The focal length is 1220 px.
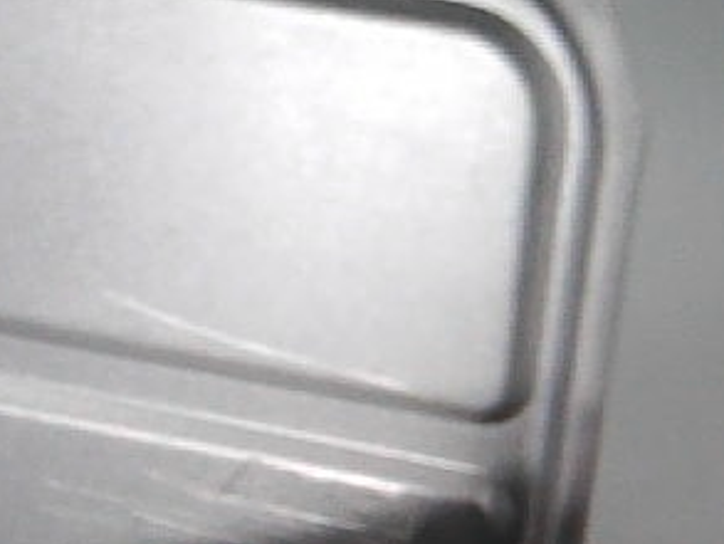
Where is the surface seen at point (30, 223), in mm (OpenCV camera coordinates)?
(-30, -4, 119)

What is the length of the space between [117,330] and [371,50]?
33 mm

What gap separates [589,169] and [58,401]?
0.051 m

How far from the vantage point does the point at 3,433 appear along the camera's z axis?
0.367 ft

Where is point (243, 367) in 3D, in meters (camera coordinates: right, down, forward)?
(-0.010, 0.008, 0.109)

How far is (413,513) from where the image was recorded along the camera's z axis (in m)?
0.112

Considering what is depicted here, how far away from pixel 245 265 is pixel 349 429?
0.021 meters

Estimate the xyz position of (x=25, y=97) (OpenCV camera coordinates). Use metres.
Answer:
(-0.032, -0.016, 0.123)

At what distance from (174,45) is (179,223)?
0.65 inches

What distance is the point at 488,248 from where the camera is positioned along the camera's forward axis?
0.374 ft

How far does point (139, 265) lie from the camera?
12.1cm

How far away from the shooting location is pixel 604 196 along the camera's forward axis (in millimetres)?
107

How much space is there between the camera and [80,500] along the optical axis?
0.368 feet

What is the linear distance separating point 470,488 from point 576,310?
2.1 centimetres

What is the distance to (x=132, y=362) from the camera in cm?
10.9

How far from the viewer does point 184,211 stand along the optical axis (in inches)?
4.75

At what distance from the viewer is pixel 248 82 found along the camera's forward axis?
117mm
